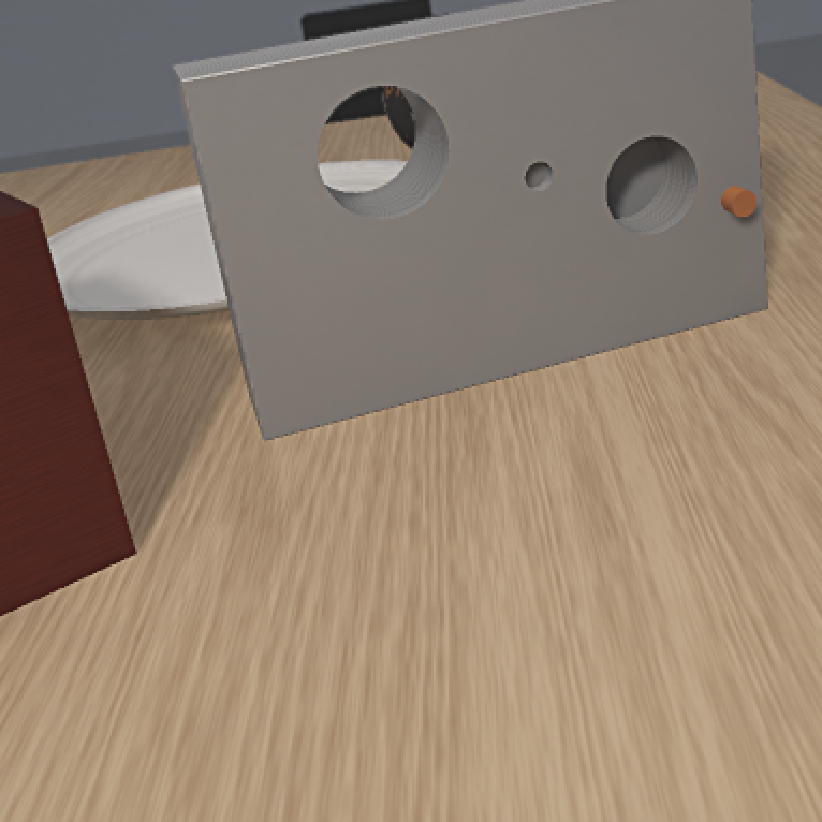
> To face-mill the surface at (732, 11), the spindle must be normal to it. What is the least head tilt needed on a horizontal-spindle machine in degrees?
0 deg
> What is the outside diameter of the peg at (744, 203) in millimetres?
8 mm
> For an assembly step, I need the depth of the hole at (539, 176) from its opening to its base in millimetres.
5 mm
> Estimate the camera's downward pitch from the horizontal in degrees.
25 deg
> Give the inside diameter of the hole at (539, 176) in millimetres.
8 mm
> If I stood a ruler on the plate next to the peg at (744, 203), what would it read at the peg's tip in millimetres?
6 mm
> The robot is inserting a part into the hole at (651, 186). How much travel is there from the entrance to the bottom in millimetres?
21 mm
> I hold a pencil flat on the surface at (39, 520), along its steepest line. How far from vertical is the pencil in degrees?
0 deg
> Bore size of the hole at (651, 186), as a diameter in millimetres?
29 mm
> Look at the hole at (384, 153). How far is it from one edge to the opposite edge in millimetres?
35 mm
